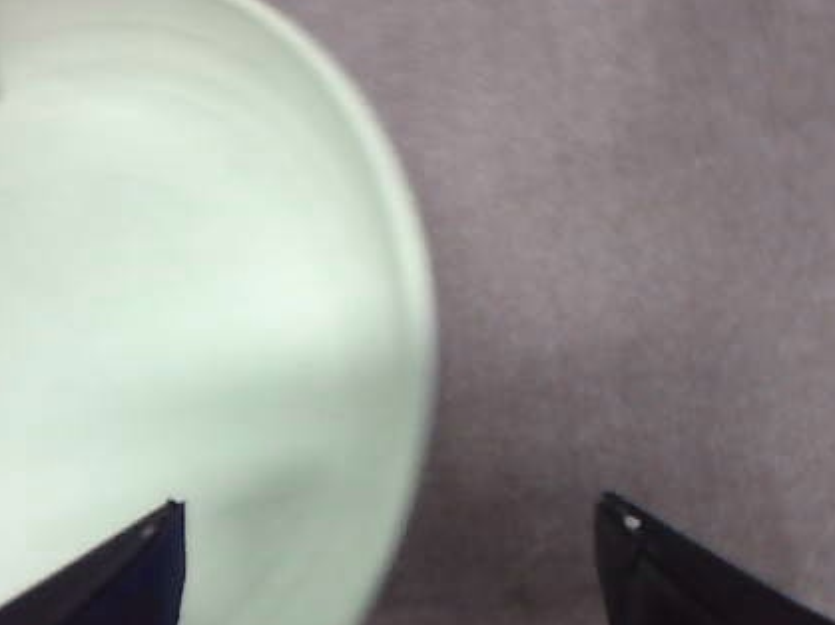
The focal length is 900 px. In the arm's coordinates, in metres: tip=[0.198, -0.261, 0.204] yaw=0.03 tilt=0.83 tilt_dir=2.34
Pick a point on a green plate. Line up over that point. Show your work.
Green plate: at (78, 327)
Where the gripper would land: (764, 536)
Gap right in the image ≈ -0.117 m
Gap up in the image ≈ 0.053 m
Image right, in the arm's axes = (cos(yaw), sin(yaw)) = (cos(0.03), sin(0.03)) = (1.000, 0.030)
Image up, in the arm's axes = (-sin(yaw), cos(yaw)) = (-0.030, 1.000)
Move = gap right · image right + gap up · image up = -0.117 · (1.000, 0.030) + 0.053 · (-0.030, 1.000) = (-0.119, 0.049) m
Target = tip + move = (0.198, -0.261) + (-0.119, 0.049) = (0.079, -0.212) m
Length of the move = √((-0.119)² + 0.049²) = 0.129 m
Lined up already (within 0.02 m)? 0.129 ≥ 0.02, so no
